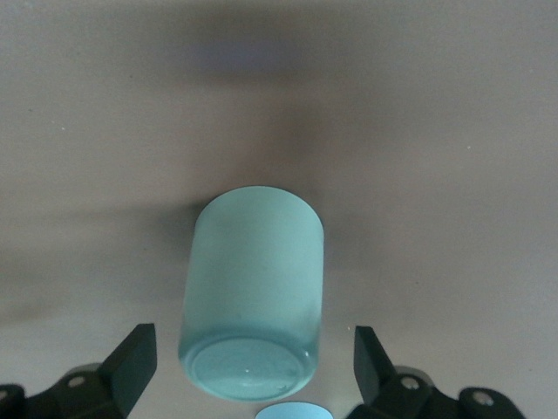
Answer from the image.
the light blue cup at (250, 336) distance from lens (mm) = 121
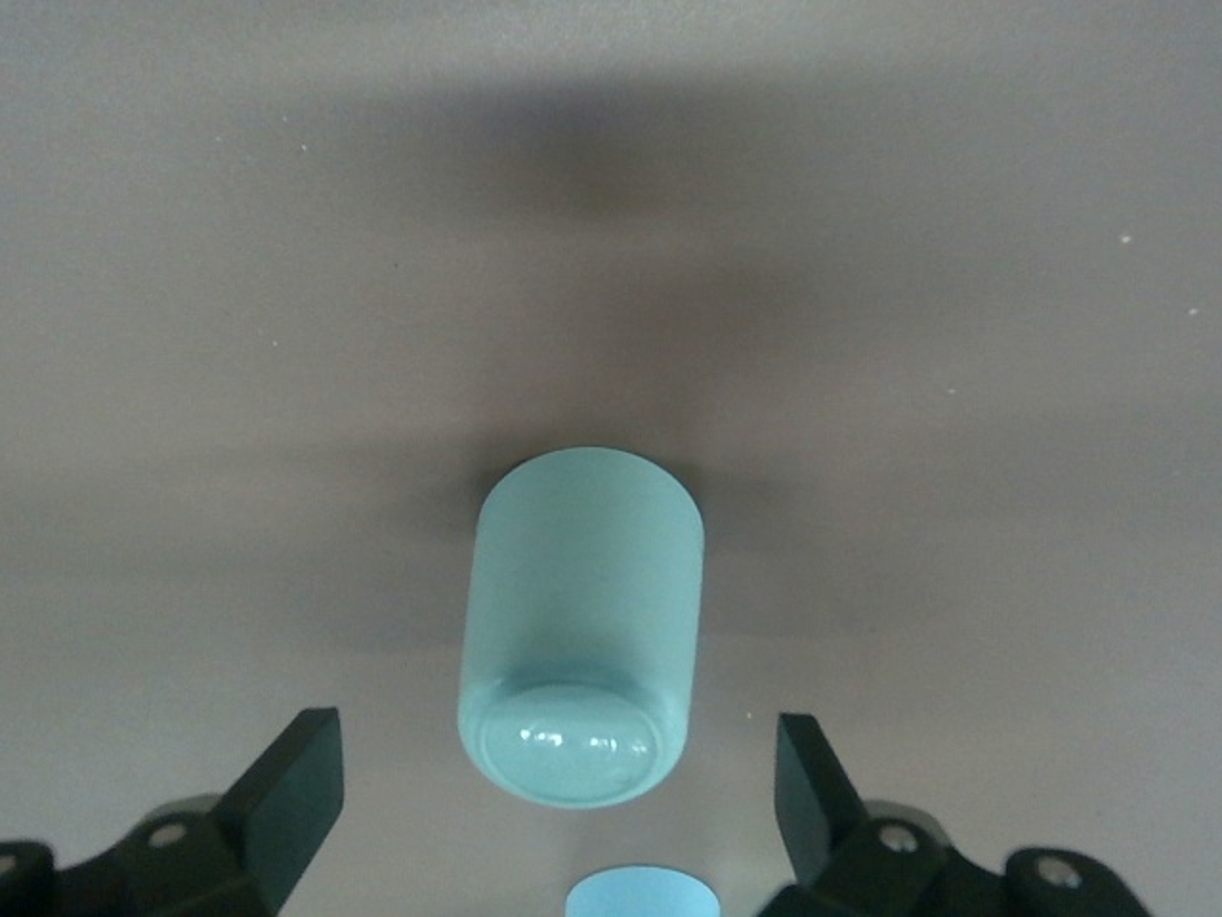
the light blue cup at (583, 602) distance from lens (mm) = 180
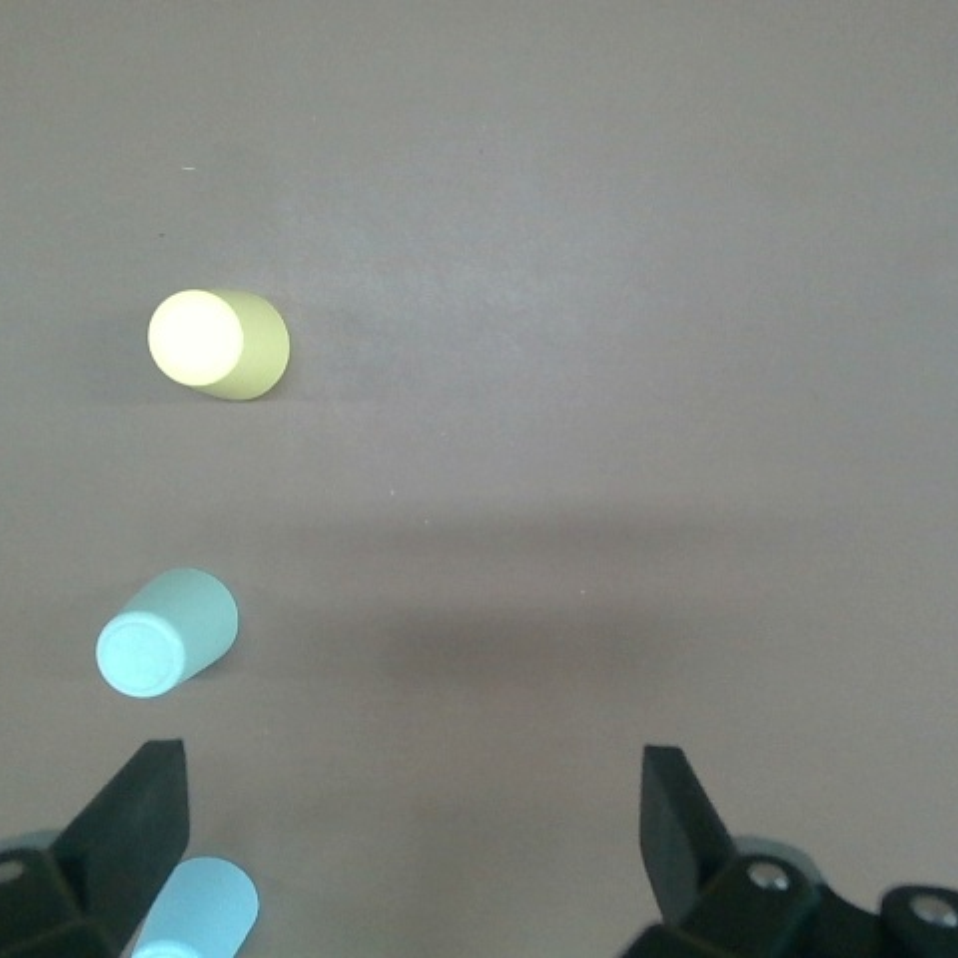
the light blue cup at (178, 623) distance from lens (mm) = 489
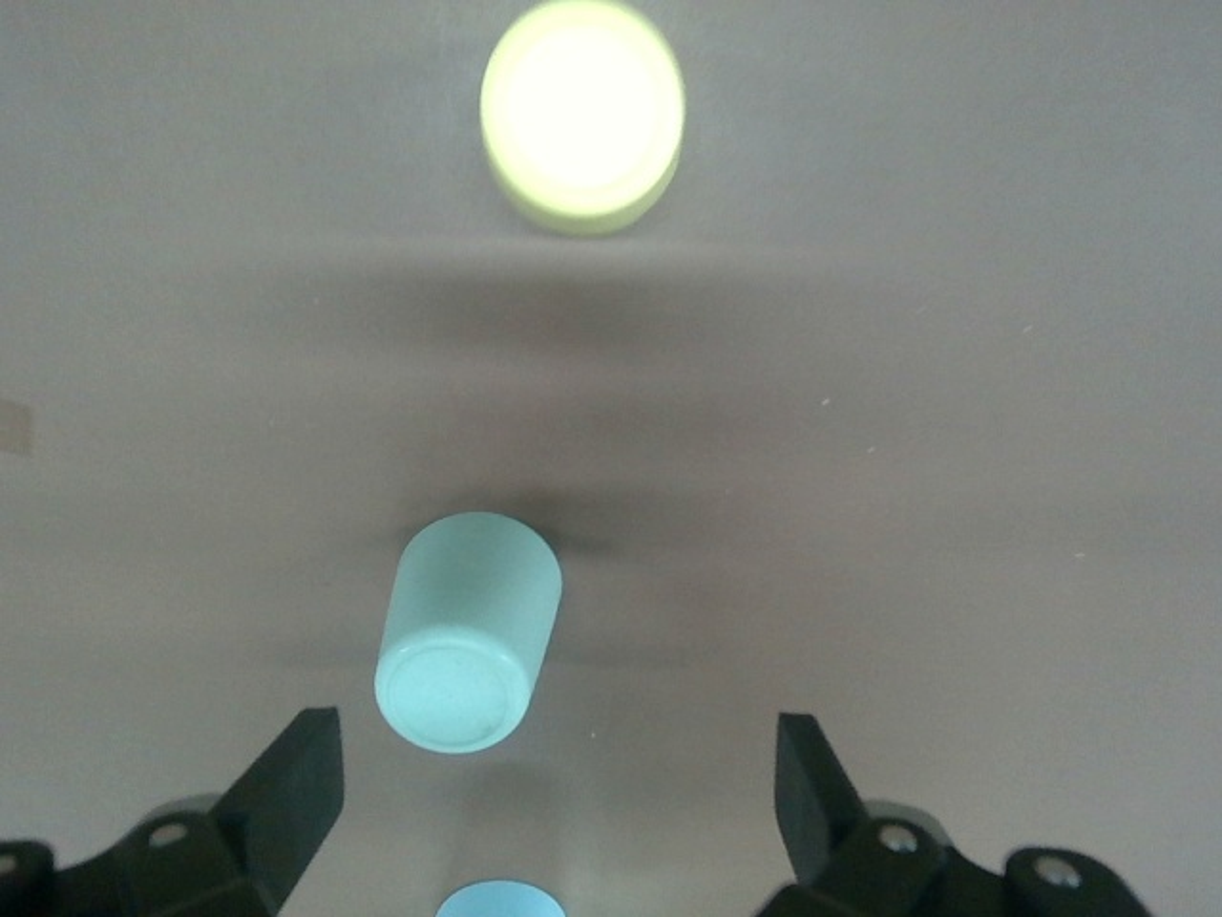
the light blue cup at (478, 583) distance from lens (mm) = 288
